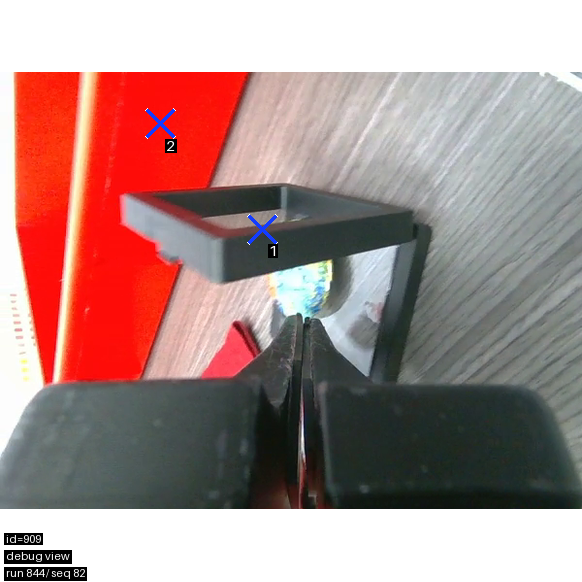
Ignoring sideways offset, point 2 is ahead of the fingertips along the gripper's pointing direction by 9.3 cm.
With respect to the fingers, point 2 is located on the left.
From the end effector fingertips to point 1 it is 6.9 cm.
